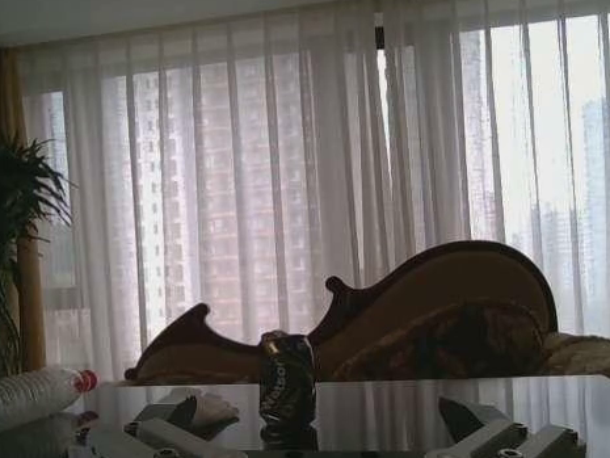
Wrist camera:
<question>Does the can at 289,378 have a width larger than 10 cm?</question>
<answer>No</answer>
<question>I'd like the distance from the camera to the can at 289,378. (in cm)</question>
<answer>Roughly 53.2 cm.</answer>
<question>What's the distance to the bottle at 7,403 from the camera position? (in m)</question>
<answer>The camera is 0.580 m from the bottle at 7,403.</answer>
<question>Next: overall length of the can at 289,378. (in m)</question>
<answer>Best guess, 0.095 m.</answer>
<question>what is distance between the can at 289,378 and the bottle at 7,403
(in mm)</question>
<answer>It's about 328 mm.</answer>
